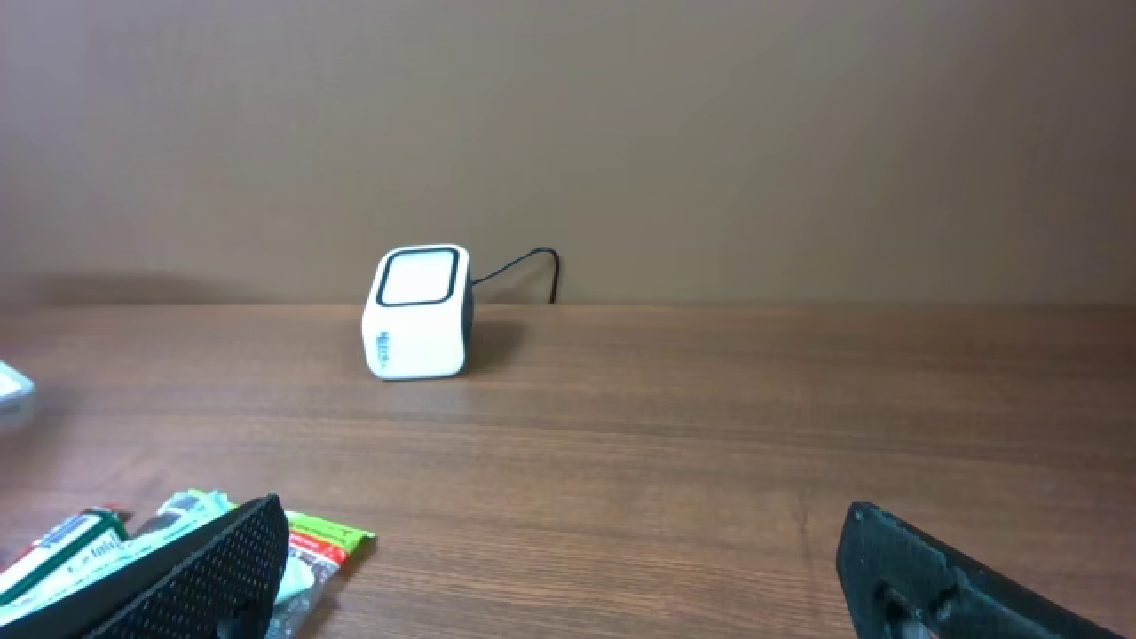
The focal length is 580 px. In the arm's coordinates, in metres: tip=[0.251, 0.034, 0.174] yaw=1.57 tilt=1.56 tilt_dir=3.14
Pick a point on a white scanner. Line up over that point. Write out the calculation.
White scanner: pixel (419, 300)
Spot straight below the gripper: below the image
Error right in the image ≈ -0.138 m
Error up in the image ≈ 0.399 m
Image right, in the arm's axes = (cos(yaw), sin(yaw)) = (cos(1.57), sin(1.57)) = (0.001, 1.000)
Image up, in the arm's axes = (-sin(yaw), cos(yaw)) = (-1.000, 0.001)
Move = error right × image right + error up × image up = -0.138 × (0.001, 1.000) + 0.399 × (-1.000, 0.001) = (-0.399, -0.138) m
New position = tip + move = (0.251, 0.034) + (-0.399, -0.138) = (-0.148, -0.104) m
Length of the move = √((-0.399)² + (-0.138)²) = 0.422 m
Lined up before the move (within 0.02 m)? 0.422 ≥ 0.02, so no
